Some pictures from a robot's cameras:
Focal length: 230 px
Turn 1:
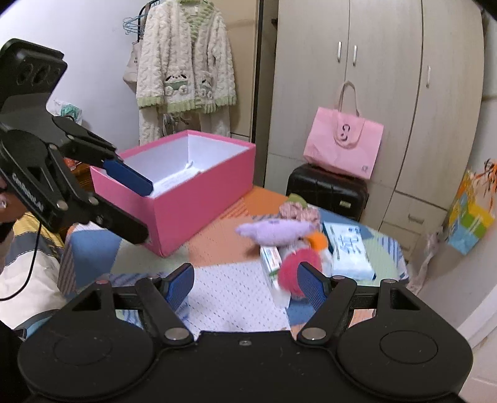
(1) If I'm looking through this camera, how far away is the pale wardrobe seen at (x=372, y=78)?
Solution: 782mm
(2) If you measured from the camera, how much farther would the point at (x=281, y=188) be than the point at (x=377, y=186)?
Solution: 281mm
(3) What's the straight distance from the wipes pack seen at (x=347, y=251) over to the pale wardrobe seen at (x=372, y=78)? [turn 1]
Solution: 893mm
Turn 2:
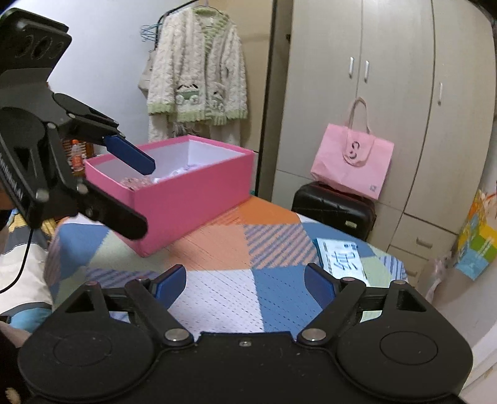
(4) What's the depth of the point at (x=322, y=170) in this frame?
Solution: 945mm
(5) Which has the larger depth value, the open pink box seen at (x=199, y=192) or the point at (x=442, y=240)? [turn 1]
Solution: The point at (x=442, y=240)
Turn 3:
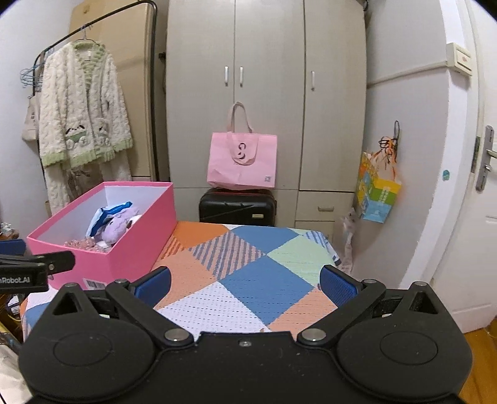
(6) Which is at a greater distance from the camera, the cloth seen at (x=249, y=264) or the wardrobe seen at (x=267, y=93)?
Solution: The wardrobe
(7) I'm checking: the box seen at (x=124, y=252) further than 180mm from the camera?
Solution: Yes
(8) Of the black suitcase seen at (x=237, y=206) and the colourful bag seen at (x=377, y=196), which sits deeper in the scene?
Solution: The black suitcase
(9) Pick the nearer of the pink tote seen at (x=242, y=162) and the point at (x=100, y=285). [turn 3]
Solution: The point at (x=100, y=285)
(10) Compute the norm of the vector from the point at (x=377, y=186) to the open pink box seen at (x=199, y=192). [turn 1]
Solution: 991mm
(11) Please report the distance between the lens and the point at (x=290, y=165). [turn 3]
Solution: 1193mm
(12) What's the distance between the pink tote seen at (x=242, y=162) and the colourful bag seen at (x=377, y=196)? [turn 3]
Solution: 618mm
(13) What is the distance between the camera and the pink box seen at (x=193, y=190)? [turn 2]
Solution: 360mm
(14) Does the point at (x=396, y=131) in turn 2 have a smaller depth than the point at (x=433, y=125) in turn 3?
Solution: No
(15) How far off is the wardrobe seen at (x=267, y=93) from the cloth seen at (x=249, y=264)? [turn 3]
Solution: 922mm
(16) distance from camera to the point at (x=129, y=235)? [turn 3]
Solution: 319mm
